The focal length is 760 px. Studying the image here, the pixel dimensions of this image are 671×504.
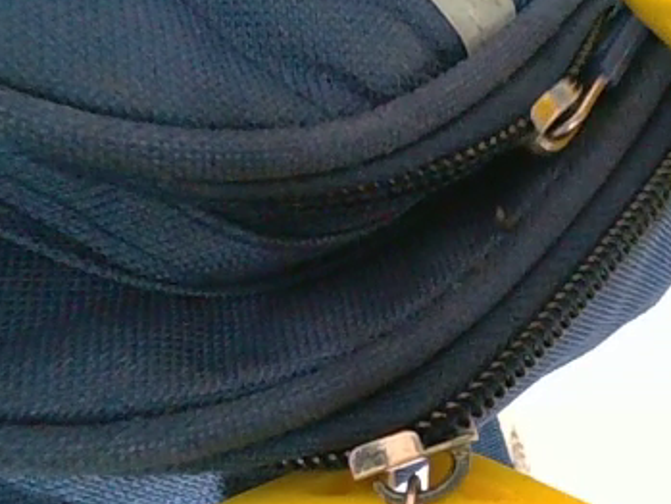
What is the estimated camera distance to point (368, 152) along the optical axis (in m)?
0.087

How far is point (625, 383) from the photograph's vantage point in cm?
23.6

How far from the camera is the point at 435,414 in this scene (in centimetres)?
8.2

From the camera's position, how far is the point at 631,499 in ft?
0.768

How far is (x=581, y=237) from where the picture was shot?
9.0cm

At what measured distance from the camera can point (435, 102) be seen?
0.291 ft

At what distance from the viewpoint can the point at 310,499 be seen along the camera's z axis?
7.7cm

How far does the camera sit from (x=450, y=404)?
0.083 meters

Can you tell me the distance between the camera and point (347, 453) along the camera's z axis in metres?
0.083
